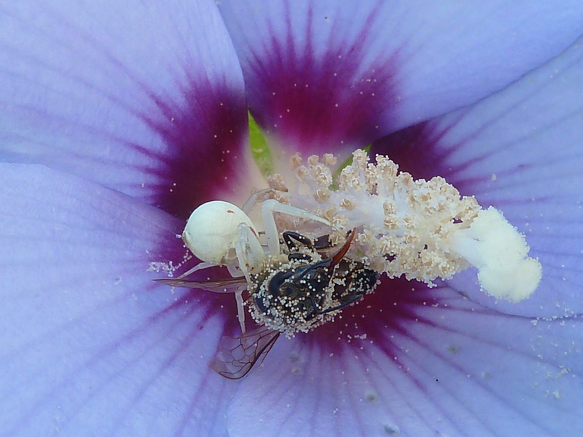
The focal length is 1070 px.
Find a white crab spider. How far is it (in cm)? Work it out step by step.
Pixel: (235, 238)
Endpoints: (177, 278), (324, 218)
Size in the image = √((324 − 177)² + (278 − 218)²) = 159 px
True size ≈ 1.4 cm
Distance from the camera = focal length × true size / size in the image = 1070 × 1.4 / 159 = 9.4 cm
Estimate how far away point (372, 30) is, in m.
0.103
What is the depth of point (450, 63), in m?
0.101
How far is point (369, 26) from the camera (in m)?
0.102
